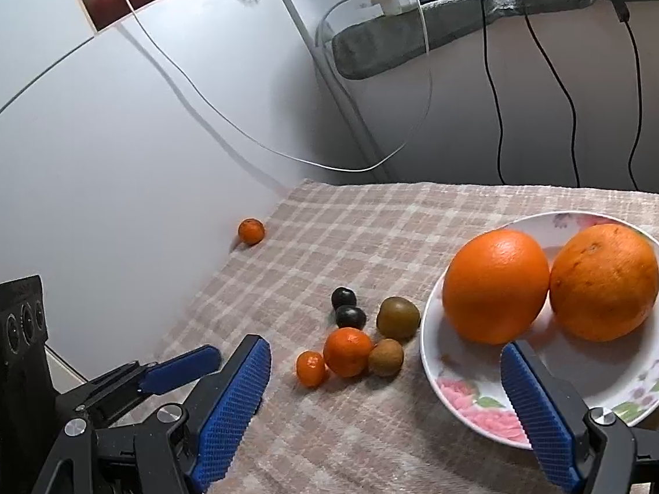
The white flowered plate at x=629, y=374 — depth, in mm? Roughly 159 millimeters
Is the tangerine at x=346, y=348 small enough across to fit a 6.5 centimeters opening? Yes
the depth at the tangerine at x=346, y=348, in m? Roughly 0.247 meters
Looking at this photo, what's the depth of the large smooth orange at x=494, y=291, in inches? Roughly 7.5 inches
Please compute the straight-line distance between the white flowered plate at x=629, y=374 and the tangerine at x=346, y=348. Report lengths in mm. Roughly 189 millimeters
